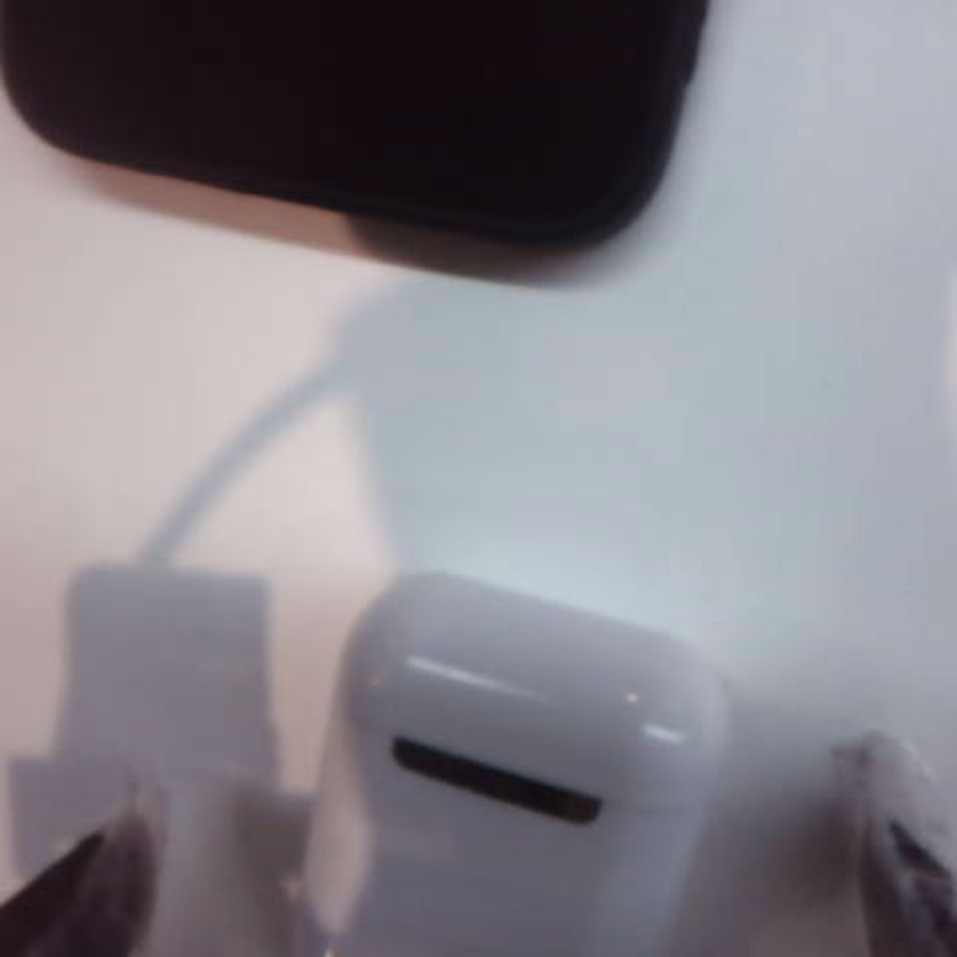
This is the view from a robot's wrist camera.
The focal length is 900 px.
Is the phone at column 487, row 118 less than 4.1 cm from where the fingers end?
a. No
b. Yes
a
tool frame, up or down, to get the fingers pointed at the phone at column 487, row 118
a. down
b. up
b
